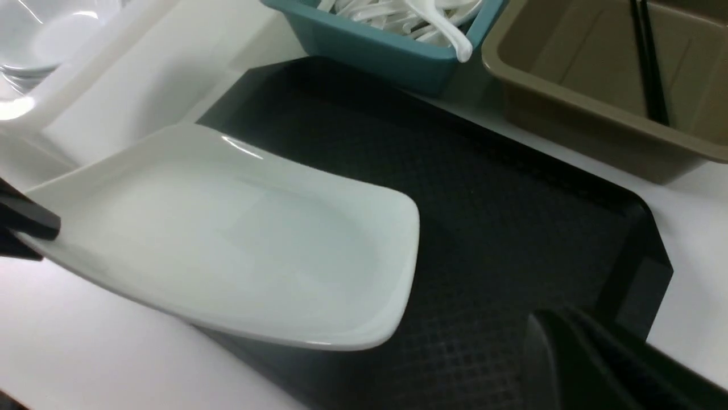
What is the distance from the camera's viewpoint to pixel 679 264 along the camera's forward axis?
446 mm

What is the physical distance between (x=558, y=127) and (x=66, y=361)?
1.545 ft

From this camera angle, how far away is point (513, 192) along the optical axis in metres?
0.485

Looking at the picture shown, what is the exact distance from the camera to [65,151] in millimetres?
450

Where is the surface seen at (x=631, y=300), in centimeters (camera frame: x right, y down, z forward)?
(19.6, 6.6, 39.7)

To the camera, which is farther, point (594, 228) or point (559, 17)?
point (559, 17)

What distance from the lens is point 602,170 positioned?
495 millimetres

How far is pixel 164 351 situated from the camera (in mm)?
425

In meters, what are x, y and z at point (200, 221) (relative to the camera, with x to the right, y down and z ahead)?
(-0.123, 0.005, 0.365)

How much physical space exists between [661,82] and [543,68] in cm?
11.8

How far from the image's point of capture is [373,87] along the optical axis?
1.804 ft

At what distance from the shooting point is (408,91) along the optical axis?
21.72 inches

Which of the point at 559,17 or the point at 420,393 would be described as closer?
the point at 420,393

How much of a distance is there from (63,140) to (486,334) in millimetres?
387

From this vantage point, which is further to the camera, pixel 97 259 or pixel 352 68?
pixel 352 68

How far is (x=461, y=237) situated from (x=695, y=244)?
0.204m

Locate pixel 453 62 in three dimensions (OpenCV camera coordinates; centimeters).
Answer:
(6.9, -13.4, 45.8)

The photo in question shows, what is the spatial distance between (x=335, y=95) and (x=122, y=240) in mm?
294

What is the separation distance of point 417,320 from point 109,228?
23.9cm

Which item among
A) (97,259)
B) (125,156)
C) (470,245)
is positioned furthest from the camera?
(470,245)

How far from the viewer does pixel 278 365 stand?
0.412 meters

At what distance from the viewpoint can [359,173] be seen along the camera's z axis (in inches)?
19.81

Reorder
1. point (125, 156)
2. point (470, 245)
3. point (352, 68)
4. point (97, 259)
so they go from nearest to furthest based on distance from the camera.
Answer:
point (97, 259)
point (125, 156)
point (470, 245)
point (352, 68)
